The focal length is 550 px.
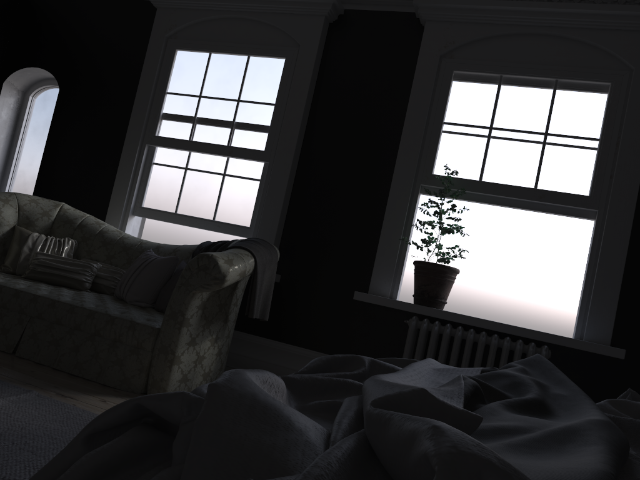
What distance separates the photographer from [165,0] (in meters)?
5.56

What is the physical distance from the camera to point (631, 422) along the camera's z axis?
143 centimetres

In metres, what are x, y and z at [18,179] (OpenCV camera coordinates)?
(-3.57, -0.85, 6.57)

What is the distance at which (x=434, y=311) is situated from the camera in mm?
4287

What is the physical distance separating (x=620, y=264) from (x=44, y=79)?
6396 millimetres

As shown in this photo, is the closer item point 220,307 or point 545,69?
point 220,307

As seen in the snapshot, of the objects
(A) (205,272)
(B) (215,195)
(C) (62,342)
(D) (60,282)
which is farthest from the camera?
(B) (215,195)

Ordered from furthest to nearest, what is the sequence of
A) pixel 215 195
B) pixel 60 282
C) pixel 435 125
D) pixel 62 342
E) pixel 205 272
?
1. pixel 215 195
2. pixel 435 125
3. pixel 60 282
4. pixel 62 342
5. pixel 205 272

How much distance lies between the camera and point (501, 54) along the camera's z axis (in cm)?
459

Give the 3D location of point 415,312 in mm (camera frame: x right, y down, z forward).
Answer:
(750, 482, 4331)

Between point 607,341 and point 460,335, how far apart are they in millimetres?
1056

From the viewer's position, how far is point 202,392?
97 cm

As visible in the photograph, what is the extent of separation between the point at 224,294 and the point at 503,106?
2726 mm

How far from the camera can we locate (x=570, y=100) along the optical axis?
4383mm

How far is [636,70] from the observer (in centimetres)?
421

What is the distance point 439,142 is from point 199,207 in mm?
2329

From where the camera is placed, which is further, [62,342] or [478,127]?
[478,127]

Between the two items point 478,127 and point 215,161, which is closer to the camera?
point 478,127

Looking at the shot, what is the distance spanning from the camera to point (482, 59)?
15.2ft

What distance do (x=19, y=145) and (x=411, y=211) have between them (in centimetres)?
487

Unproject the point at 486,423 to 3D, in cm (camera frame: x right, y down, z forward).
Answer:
(31, 32, 104)

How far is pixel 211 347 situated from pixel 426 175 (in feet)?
7.38

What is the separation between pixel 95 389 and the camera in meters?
3.30
